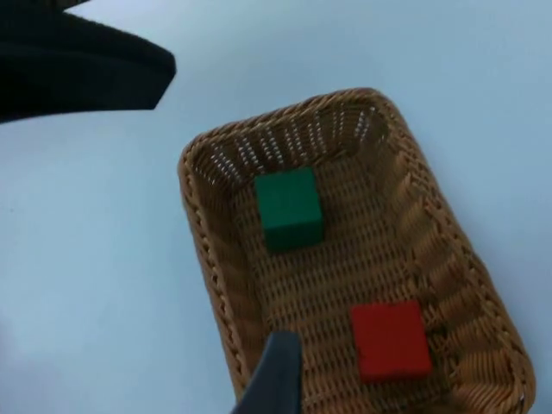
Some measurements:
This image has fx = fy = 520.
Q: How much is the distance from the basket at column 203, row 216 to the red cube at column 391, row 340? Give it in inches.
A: 6.7 inches.
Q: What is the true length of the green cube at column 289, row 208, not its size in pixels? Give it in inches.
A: 2.7 inches.
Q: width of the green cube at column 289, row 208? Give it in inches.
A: 1.9 inches.
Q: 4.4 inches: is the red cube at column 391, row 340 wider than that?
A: No.
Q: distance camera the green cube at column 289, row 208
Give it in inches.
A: 16.5 inches.
